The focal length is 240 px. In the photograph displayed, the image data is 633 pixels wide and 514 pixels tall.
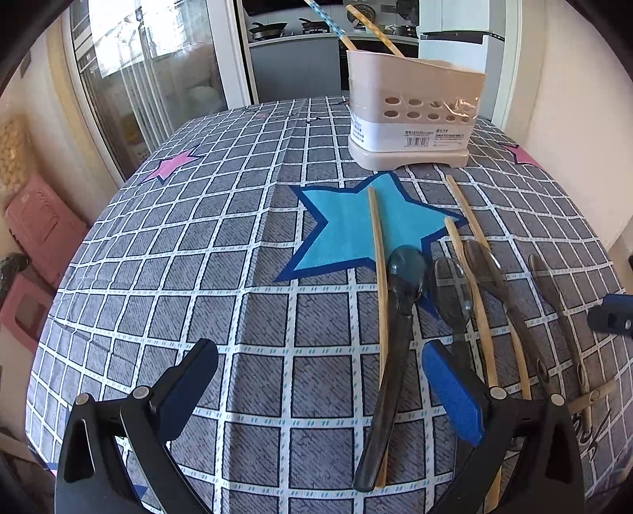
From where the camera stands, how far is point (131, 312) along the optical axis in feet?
0.52

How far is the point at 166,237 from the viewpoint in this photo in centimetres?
21.1

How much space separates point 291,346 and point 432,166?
0.25 metres

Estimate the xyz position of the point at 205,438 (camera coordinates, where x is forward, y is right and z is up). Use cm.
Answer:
(10.5, -6.6, -9.7)

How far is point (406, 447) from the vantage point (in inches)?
3.87

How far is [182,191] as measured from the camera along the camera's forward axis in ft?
0.85

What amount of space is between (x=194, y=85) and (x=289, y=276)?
30.20 inches

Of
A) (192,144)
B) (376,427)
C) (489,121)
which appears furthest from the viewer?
(489,121)

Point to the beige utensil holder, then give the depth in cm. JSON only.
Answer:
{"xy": [412, 115], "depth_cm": 19.6}

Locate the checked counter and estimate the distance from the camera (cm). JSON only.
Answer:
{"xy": [198, 276], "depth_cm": 17.6}

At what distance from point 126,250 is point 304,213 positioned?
0.661 feet

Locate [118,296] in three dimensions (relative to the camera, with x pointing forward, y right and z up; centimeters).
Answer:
(17.0, -18.8, -2.4)

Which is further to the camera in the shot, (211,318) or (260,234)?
(260,234)

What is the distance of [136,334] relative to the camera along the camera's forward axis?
0.15 metres

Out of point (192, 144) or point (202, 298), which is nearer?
point (202, 298)

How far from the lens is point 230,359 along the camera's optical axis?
13.6 centimetres

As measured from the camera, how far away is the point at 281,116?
0.39 metres

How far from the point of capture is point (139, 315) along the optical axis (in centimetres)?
15.8

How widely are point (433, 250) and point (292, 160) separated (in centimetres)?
19.3
